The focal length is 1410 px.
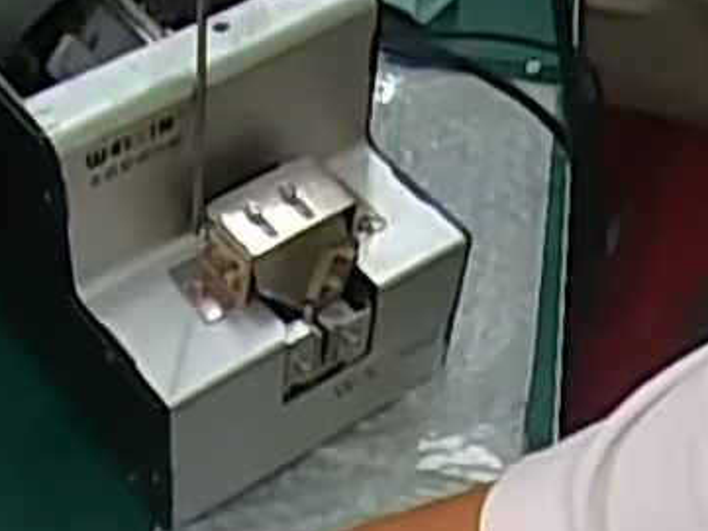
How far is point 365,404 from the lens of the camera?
51.0cm

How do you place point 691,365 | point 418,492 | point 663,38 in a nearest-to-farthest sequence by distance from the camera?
1. point 691,365
2. point 418,492
3. point 663,38

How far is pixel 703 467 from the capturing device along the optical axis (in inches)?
12.43

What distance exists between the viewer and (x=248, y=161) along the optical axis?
1.508ft

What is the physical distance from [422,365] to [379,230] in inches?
2.52

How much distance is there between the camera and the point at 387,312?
469mm

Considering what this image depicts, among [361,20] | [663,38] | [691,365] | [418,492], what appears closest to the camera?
[691,365]

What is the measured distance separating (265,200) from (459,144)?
0.18 meters

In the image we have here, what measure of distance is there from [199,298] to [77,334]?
0.04m

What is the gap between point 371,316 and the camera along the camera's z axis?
465 millimetres

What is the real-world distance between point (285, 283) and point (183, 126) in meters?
0.06

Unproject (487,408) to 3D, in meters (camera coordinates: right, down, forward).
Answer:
(0.048, 0.052, 0.519)

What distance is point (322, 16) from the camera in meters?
0.44

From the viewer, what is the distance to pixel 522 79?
64.3 centimetres

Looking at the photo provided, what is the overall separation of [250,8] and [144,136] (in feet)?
0.18

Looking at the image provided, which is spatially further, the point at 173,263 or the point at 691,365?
the point at 173,263

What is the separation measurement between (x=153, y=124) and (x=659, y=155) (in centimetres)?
81.7

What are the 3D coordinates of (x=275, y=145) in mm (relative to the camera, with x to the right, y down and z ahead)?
(-26, -39, 463)

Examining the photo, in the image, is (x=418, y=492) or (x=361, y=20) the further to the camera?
(x=418, y=492)

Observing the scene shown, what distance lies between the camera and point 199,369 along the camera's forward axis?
1.406 ft

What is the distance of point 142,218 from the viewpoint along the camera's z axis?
441mm

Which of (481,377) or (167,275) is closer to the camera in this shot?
(167,275)

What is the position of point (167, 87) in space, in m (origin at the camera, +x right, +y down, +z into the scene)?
(-0.055, -0.053, 0.415)
